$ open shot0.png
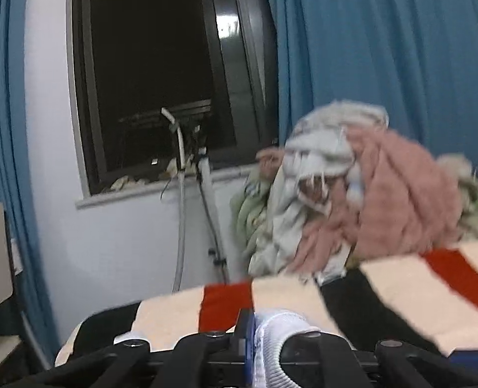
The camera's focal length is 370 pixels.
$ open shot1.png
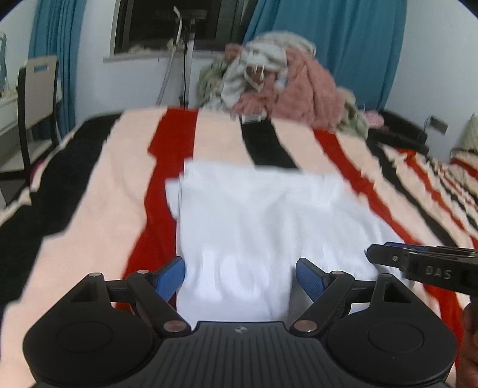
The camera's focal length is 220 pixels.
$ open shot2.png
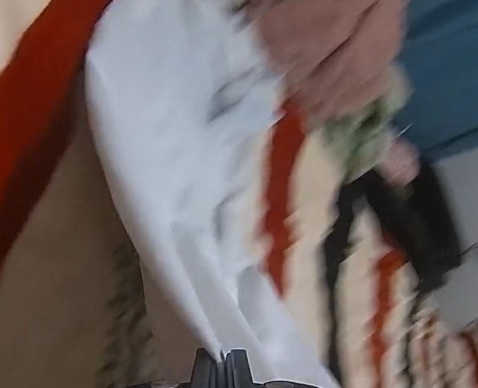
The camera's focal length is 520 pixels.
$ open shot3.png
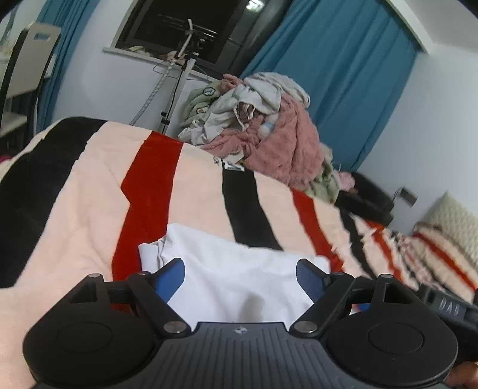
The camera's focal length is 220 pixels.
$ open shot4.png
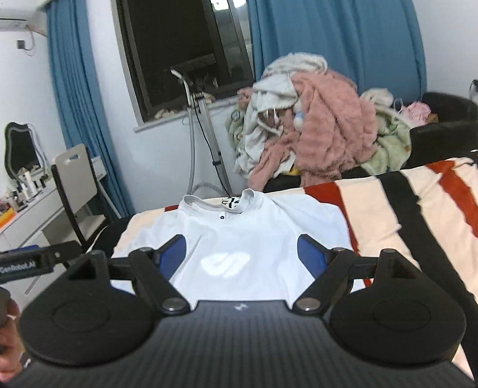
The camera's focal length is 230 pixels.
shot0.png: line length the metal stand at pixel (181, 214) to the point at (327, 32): 3.7 feet.
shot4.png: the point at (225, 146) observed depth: 5.2 feet.
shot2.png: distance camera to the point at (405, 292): 3.6 feet.
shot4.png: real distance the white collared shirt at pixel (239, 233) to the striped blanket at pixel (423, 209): 1.5 feet.
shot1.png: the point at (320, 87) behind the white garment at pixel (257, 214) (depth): 2.6 feet.
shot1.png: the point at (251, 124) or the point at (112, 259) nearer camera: The point at (112, 259).
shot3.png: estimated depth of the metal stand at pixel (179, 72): 3.7 feet.
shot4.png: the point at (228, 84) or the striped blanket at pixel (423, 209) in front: The striped blanket at pixel (423, 209).
